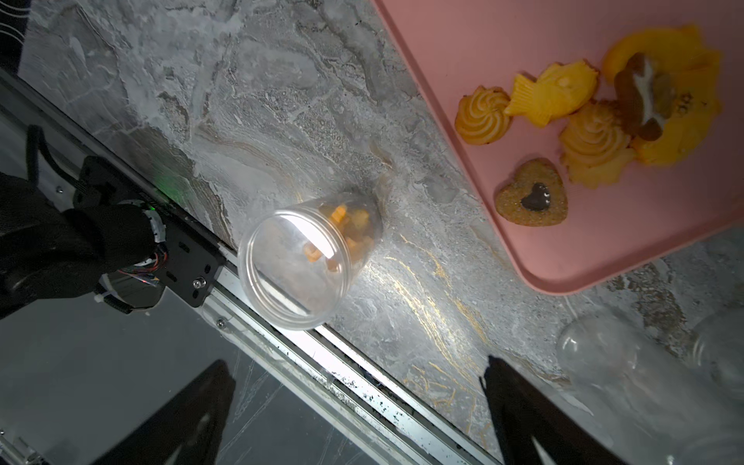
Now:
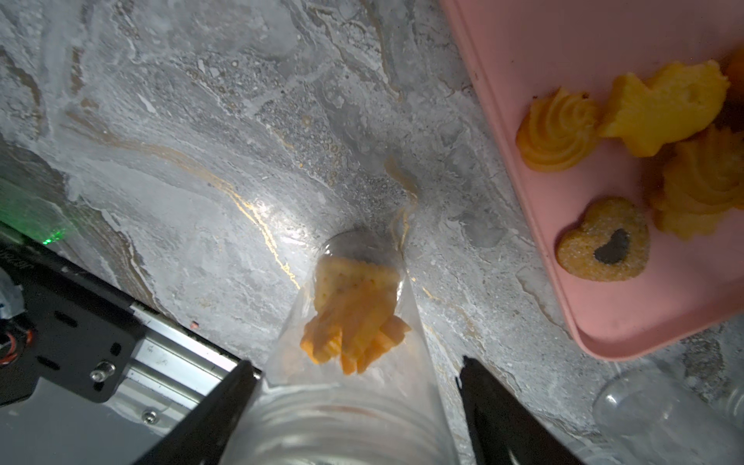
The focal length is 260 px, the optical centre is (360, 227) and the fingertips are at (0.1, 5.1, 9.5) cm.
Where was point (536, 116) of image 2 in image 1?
[464, 106]
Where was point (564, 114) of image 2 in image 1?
[480, 103]
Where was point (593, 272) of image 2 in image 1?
[522, 217]
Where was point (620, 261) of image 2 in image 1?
[545, 208]
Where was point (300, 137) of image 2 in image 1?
[318, 132]
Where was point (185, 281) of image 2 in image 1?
[249, 227]
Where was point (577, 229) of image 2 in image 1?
[508, 185]
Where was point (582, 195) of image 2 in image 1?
[510, 161]
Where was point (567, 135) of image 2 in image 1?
[483, 116]
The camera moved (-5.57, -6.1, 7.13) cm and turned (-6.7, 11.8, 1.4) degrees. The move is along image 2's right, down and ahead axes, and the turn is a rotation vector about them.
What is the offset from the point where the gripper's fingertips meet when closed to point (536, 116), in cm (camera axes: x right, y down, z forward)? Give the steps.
In image 1: (464, 106)
Lens distortion: small
Corrected for the turn = (464, 106) rotated by (6.7, -11.8, -1.4) degrees = (407, 73)
Disparity in x = 407 − 536 = -129 px
Pixels from centre = 407 − 360 = 47 px
Depth = (focal length × move right − pixels from centre × move ahead) ÷ disparity = (260 × (-5.57) − 47 × 7.13) ÷ (-129) = (-1448.2 − 335.11) ÷ (-129) = -1783.31 ÷ (-129) = 13.8 cm
Right of the camera ≈ 9.4 cm
Down from the camera ≈ -5.5 cm
From the fingertips = (right, down, depth) − fingertips = (9.4, -5.5, 13.8) − (0.1, 5.1, 9.5) = (9.3, -10.6, 4.3) cm
Between the fingers? no
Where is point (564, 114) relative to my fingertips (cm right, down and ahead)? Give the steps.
In image 1: (480, 103)
Lens distortion: small
Corrected for the turn = (480, 103) rotated by (6.7, -11.8, -1.4) degrees = (422, 71)
Disparity in x = 422 − 564 = -142 px
Pixels from centre = 422 − 360 = 62 px
Depth = (focal length × move right − pixels from centre × move ahead) ÷ disparity = (260 × (-5.57) − 62 × 7.13) ÷ (-142) = (-1448.2 − 442.06) ÷ (-142) = -1890.26 ÷ (-142) = 13.3 cm
Right of the camera ≈ 10.5 cm
Down from the camera ≈ -5.4 cm
From the fingertips = (right, down, depth) − fingertips = (10.5, -5.4, 13.3) − (0.1, 5.1, 9.5) = (10.4, -10.5, 3.8) cm
Between the fingers? no
